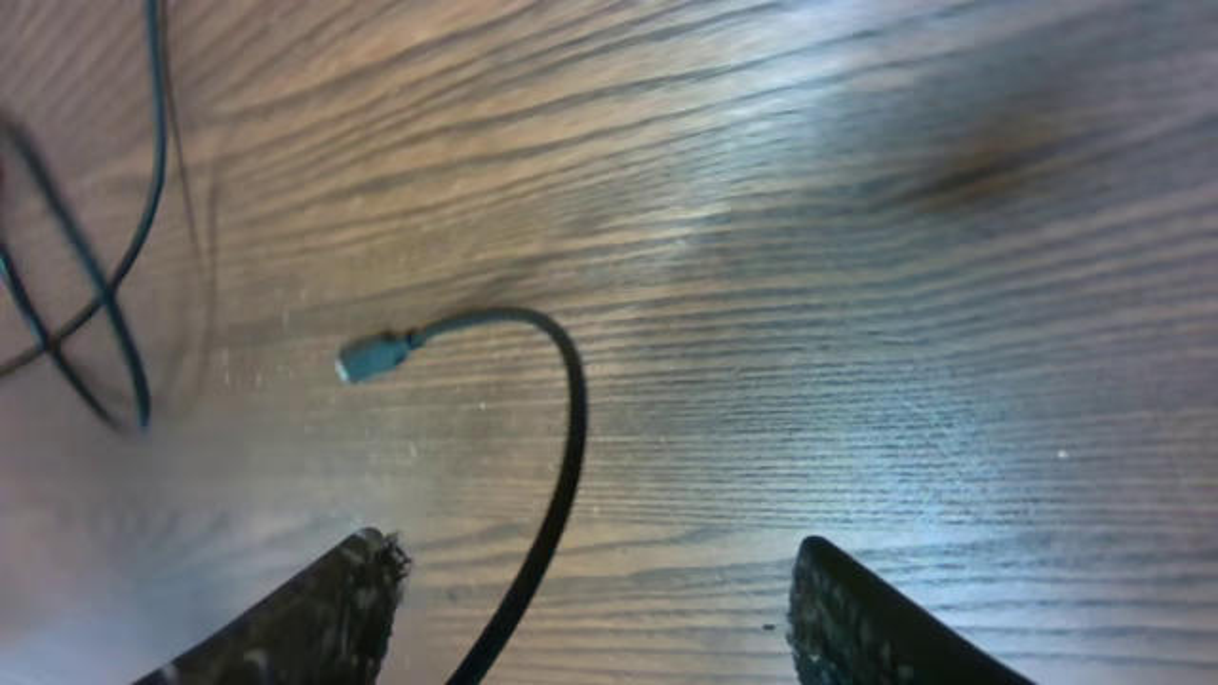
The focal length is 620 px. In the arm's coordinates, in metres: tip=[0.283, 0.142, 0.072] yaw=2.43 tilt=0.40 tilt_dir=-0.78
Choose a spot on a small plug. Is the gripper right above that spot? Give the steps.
Small plug: pixel (373, 354)
Where the gripper would land: (724, 360)
Offset right in the picture ≈ -0.122 m
Offset up in the picture ≈ -0.021 m
Picture right, in the arm's axes = (cos(yaw), sin(yaw)) = (cos(2.43), sin(2.43)) = (-0.757, 0.653)
Picture up, in the arm's axes = (-sin(yaw), cos(yaw)) = (-0.653, -0.757)
Move = offset right * picture right + offset up * picture up = -0.122 * (-0.757, 0.653) + (-0.021) * (-0.653, -0.757) = (0.106, -0.064) m
New position = tip + move = (0.283, 0.142) + (0.106, -0.064) = (0.389, 0.078) m
Length of the move = sqrt(0.106^2 + (-0.064)^2) = 0.124 m
Lined up (within 0.02 m)? 0.124 >= 0.02, so no
